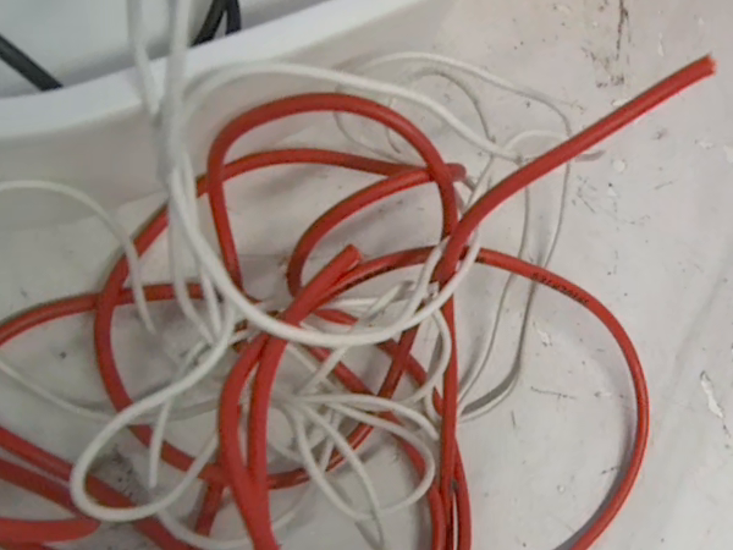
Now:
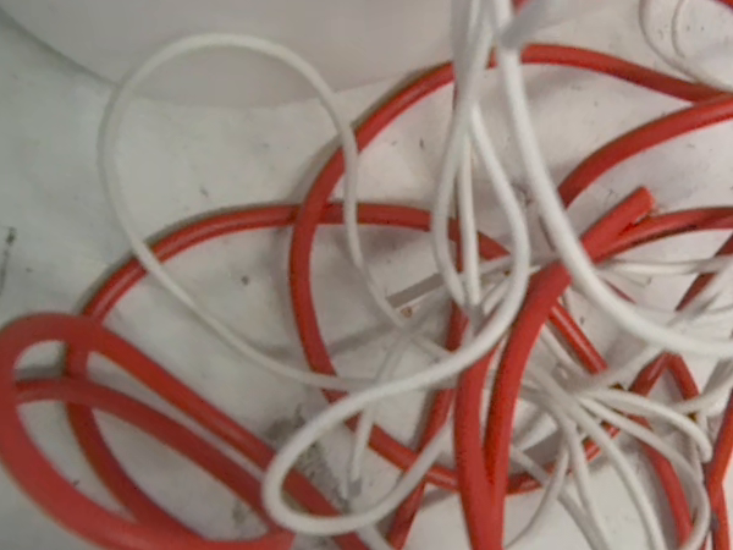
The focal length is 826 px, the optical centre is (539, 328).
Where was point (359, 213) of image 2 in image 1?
[146, 293]
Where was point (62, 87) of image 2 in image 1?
out of view
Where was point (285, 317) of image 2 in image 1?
[96, 378]
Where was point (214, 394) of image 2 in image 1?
[45, 442]
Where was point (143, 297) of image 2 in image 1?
out of view
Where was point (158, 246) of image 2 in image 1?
out of view
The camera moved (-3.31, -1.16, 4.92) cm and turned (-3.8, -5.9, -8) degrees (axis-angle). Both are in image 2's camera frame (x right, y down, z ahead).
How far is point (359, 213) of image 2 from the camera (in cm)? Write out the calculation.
In image 1: (146, 293)
Lens distortion: small, but non-square pixels can throw off triangulation
Depth ≈ 13.4 cm
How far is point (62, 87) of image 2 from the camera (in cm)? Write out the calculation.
In image 1: out of view, so can't triangulate
Depth ≈ 12.5 cm
